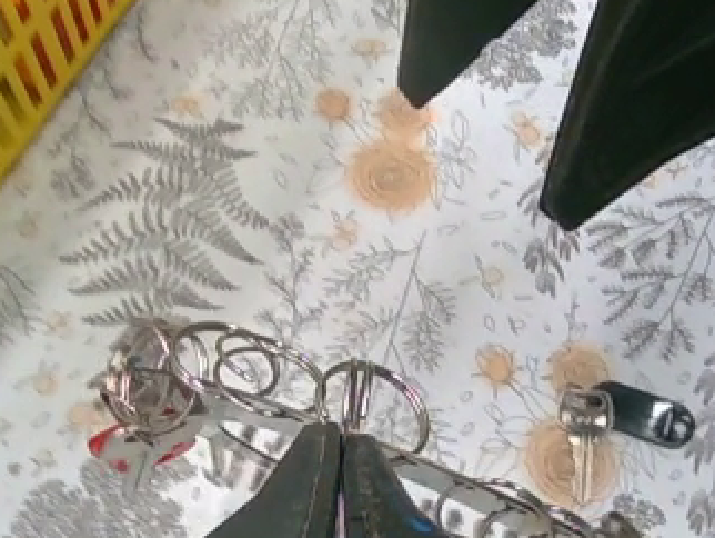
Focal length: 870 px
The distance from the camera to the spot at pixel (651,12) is 18.4 cm.
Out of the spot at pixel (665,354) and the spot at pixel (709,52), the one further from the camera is the spot at pixel (665,354).
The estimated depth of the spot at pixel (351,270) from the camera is 43.3 cm.
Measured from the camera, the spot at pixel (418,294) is 42.6 cm away.
